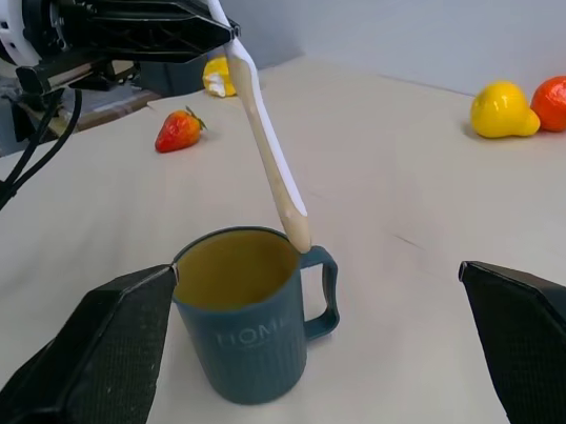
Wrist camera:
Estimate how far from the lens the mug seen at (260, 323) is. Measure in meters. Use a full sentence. The distance between the lens and the mug seen at (260, 323) is 0.215 meters.
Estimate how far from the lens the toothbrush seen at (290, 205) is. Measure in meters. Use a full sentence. The distance between the lens and the toothbrush seen at (290, 205) is 0.208 meters.
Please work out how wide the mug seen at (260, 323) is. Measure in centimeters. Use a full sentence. The mug seen at (260, 323) is approximately 9.8 centimeters in width.
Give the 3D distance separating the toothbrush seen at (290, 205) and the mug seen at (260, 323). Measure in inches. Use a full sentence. Taking depth into account, the toothbrush seen at (290, 205) and the mug seen at (260, 323) are 2.5 inches apart.
